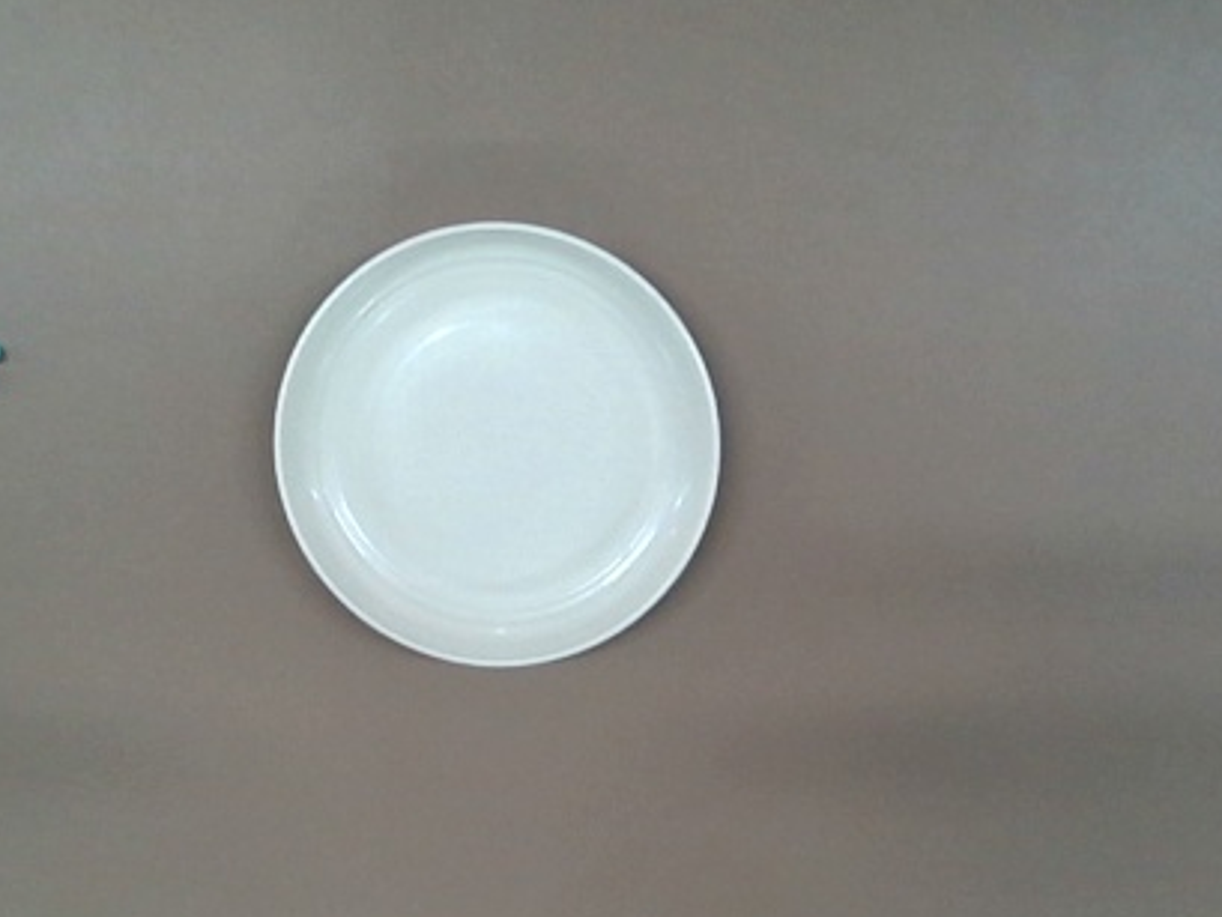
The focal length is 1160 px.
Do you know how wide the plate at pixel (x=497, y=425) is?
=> It measures about 19.7 centimeters.
